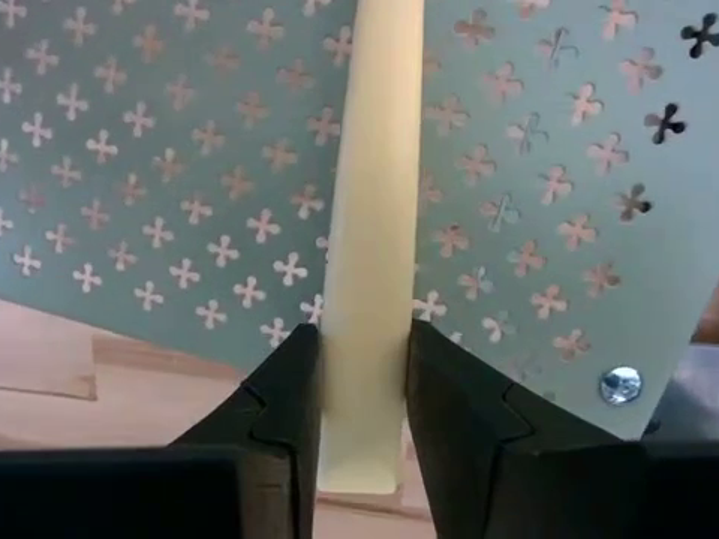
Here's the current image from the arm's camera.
Between point (276,325) and point (14,404), what's closest to the camera?
a: point (276,325)
b: point (14,404)
a

From this vantage point, how far off is point (379,292)?
a: 16.3 centimetres
b: 3.8 centimetres
c: 10.0 centimetres
d: 6.1 centimetres
c

What's the range from the camera to point (12,270)?
a: 7.8 centimetres
b: 16.6 centimetres
c: 11.4 centimetres
d: 24.2 centimetres
c

